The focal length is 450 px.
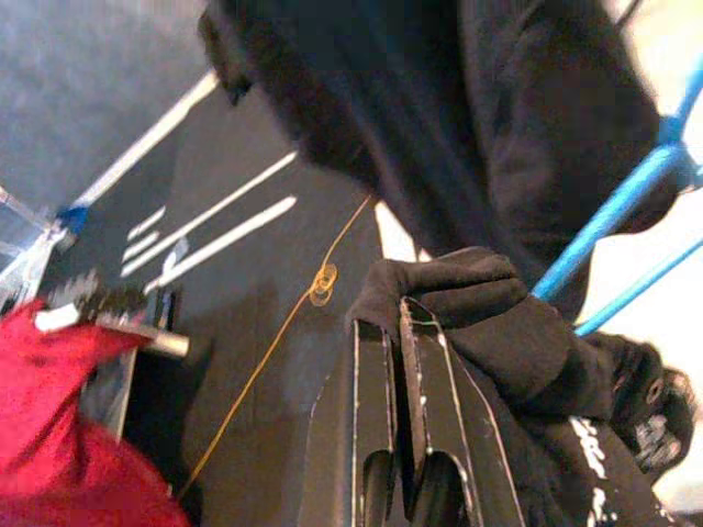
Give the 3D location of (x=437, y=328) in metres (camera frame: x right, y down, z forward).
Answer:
(0.016, 0.013, 0.087)

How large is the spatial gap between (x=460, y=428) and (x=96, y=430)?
116.7 cm

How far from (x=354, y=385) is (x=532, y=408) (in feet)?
0.273

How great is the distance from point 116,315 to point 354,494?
1.164 metres

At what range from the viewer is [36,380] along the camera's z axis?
1.015m

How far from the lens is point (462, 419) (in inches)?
2.68

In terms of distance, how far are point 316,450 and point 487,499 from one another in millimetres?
25

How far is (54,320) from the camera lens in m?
1.050

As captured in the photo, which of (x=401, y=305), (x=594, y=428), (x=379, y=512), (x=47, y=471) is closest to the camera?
(x=379, y=512)

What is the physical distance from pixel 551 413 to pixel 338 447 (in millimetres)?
98

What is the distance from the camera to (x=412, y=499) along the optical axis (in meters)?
0.063

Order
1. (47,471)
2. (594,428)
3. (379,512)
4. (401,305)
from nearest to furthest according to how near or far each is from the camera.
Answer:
(379,512) → (401,305) → (594,428) → (47,471)

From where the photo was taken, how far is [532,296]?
0.135 metres

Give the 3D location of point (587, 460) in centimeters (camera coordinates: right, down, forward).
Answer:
(7.0, 5.9, 13.3)

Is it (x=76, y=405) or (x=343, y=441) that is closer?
(x=343, y=441)

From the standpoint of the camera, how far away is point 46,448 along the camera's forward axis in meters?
0.938

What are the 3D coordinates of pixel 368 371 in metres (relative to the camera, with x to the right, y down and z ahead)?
(0.002, 0.018, 0.076)

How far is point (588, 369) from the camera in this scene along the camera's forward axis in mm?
139

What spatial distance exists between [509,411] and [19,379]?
1.237 m

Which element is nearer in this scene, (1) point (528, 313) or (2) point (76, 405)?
(1) point (528, 313)

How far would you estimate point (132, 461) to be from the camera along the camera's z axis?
100.2cm

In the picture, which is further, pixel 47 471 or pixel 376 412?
pixel 47 471

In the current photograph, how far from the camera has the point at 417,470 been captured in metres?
0.064
